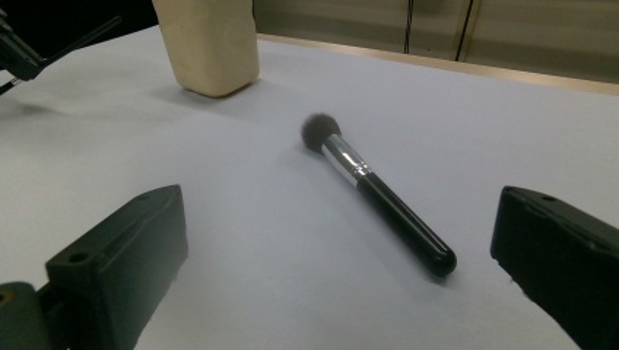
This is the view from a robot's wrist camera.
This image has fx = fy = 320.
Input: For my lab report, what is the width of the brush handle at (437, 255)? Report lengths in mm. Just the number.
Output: 15
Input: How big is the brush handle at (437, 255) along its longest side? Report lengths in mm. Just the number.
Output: 80
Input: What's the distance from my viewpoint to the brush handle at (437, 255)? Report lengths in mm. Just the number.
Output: 166
